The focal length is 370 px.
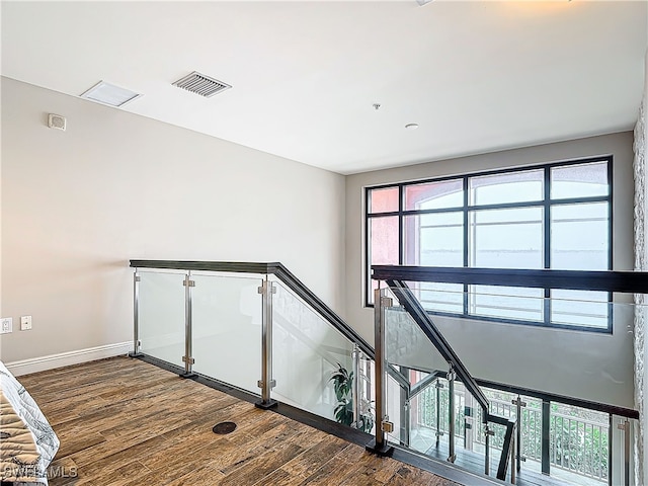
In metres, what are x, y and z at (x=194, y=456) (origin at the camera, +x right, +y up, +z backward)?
(-0.70, -1.16, -2.03)

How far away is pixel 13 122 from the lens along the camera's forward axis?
328cm

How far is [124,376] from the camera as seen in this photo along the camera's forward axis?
10.8 feet

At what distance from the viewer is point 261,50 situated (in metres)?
2.80

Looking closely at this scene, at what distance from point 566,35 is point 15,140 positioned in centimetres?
451

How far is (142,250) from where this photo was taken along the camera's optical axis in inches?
164

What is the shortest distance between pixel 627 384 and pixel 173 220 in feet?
14.6

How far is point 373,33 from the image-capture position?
2596 millimetres

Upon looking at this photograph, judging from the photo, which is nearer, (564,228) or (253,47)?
(253,47)

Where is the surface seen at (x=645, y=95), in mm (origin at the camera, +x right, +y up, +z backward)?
(2608, 1195, -3020)

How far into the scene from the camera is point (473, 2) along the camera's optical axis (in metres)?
2.29

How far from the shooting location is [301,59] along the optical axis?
2.93 m

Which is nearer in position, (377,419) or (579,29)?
(377,419)

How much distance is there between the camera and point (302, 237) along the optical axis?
6340 millimetres

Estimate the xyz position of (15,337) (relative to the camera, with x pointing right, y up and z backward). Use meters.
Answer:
(-2.71, -0.83, -3.27)

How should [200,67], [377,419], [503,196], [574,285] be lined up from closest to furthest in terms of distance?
[574,285]
[377,419]
[200,67]
[503,196]

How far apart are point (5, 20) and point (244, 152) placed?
3.01 m

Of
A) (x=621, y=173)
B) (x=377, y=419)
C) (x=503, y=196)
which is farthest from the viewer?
(x=503, y=196)

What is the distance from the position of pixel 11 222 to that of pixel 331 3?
3.23m

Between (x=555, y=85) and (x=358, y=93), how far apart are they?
1771mm

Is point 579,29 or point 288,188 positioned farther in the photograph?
point 288,188

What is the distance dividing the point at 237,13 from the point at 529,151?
177 inches

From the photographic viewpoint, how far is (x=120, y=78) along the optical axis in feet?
10.7
